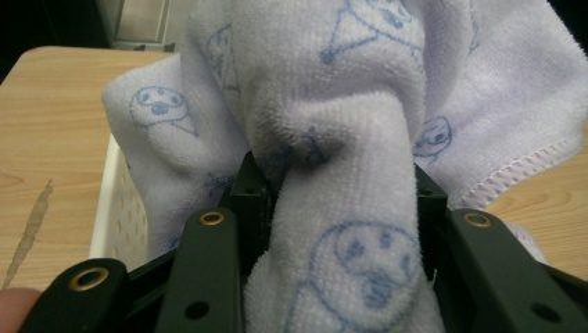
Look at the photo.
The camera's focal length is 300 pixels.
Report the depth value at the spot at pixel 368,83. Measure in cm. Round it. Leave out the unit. 7
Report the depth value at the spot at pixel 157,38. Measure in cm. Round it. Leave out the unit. 153
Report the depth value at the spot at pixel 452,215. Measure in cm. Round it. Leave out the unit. 7
